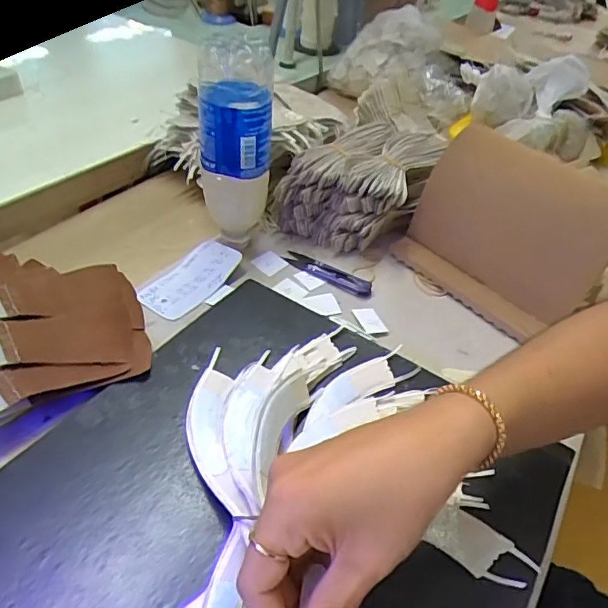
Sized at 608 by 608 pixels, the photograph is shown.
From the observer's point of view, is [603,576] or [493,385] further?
[603,576]

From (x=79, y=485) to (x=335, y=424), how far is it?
17.1 centimetres

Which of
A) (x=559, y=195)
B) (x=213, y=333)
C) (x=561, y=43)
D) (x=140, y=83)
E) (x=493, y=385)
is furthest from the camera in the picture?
(x=561, y=43)

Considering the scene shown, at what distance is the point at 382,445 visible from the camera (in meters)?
0.24

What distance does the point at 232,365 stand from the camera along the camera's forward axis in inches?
16.05

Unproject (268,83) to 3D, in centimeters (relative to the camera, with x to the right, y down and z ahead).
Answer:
(-3.2, -20.1, 47.1)

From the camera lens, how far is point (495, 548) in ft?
1.04

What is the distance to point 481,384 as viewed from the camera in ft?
0.89

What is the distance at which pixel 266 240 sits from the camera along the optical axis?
572 mm

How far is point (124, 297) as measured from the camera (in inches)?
18.30

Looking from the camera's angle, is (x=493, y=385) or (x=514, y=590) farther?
(x=514, y=590)

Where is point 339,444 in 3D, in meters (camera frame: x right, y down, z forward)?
(0.017, 0.067, 0.245)

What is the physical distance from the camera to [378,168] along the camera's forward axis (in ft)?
1.77

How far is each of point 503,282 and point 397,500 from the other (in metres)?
0.35

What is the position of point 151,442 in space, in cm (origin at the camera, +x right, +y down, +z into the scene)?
(-10.4, 9.4, 35.2)

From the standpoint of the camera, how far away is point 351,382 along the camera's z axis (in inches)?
15.72

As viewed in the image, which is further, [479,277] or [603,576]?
[603,576]

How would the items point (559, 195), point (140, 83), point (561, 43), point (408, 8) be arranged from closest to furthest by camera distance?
point (559, 195) < point (408, 8) < point (140, 83) < point (561, 43)

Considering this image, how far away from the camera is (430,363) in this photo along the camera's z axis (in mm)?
459

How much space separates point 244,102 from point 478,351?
1.002 ft

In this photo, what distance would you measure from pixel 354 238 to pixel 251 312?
15.7cm

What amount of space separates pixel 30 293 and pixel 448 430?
35.0 cm

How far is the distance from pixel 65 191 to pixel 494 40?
114.4 cm
